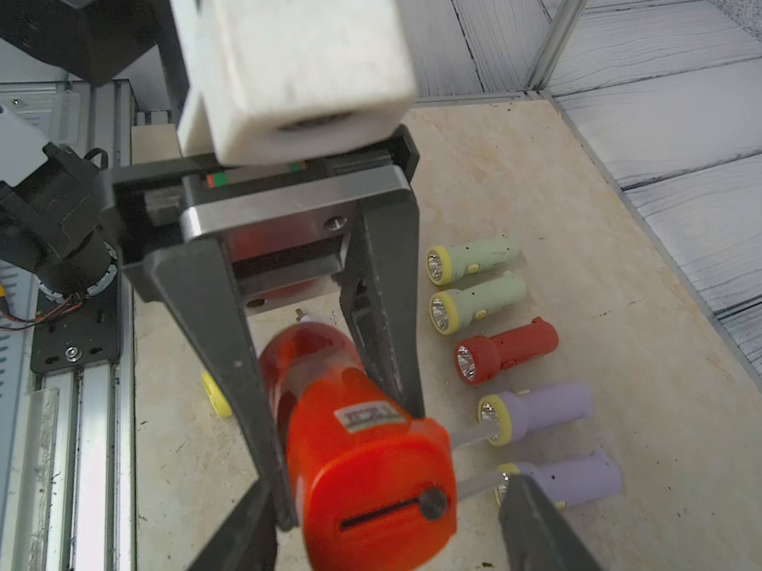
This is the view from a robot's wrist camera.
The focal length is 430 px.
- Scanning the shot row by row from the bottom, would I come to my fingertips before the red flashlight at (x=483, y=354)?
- Yes.
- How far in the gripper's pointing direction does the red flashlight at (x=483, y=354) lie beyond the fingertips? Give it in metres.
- Something like 0.296 metres.
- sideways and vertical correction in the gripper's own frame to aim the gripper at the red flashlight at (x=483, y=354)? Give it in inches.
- Move 3.5 inches to the right and 8.6 inches down.
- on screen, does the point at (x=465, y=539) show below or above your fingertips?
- The point at (x=465, y=539) appears below the fingertips in the image.
